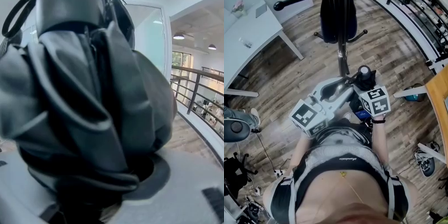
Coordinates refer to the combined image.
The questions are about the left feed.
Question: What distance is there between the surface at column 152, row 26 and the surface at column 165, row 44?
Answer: I'd say 68 cm.

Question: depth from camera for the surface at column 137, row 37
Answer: About 214 cm from the camera.

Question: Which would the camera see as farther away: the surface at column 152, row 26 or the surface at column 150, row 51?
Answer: I'd go with the surface at column 150, row 51.

